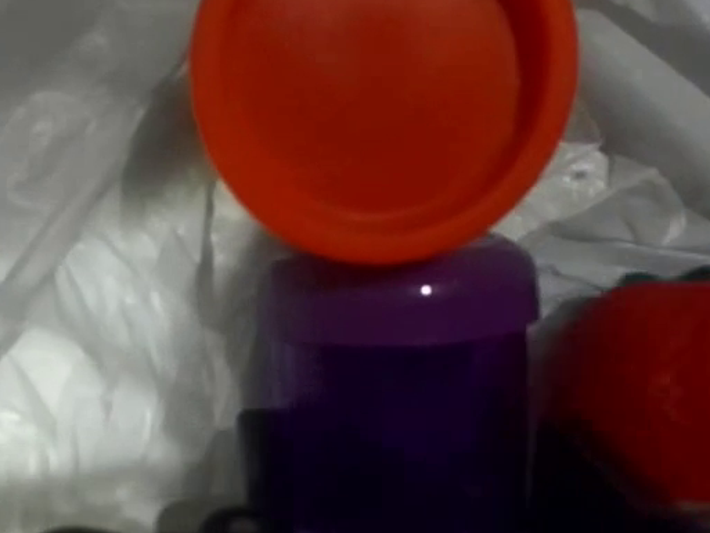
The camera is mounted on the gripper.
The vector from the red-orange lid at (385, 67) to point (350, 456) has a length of 55 mm.
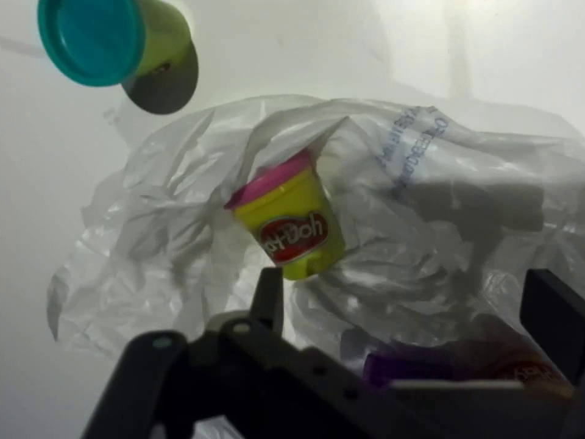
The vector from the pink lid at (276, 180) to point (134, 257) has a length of 81 mm.
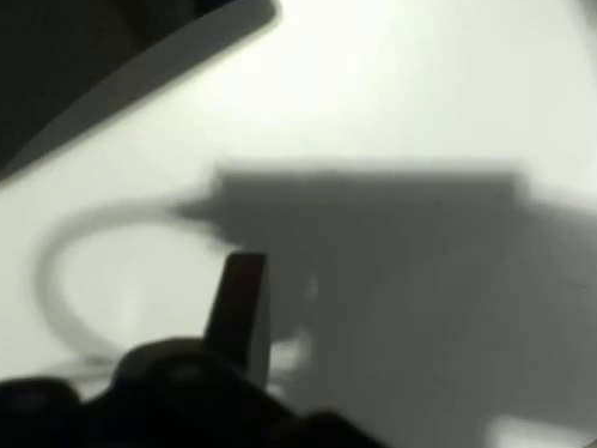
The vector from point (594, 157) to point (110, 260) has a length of 318 mm.
